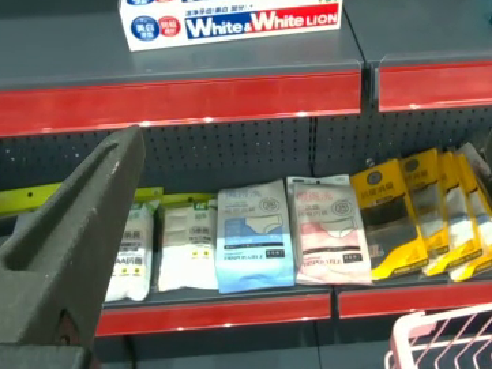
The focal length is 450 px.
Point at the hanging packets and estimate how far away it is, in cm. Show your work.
Position in the image: (251, 236)
Edges: (217, 240), (288, 232)
Size in pixels = √((288 - 217)² + (240 - 232)²) = 71 px
Real size ≈ 11.6 cm
Depth = focal length × real size / size in pixels = 450 × 11.6 / 71 = 73.5 cm
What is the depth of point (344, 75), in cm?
39.1
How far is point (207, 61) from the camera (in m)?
0.402
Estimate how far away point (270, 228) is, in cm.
73.4
